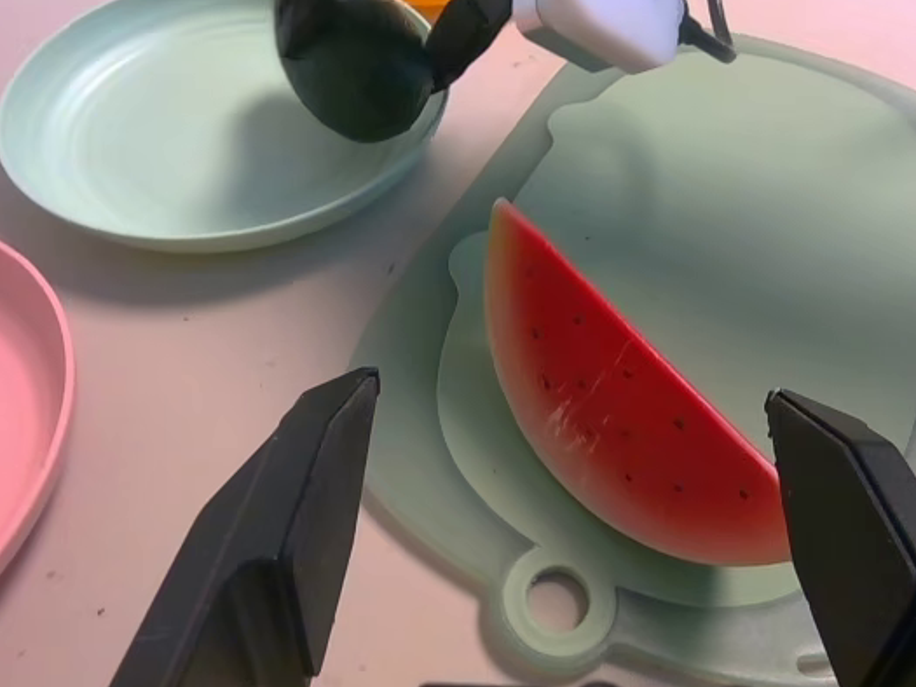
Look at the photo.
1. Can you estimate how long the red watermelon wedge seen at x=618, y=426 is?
103mm
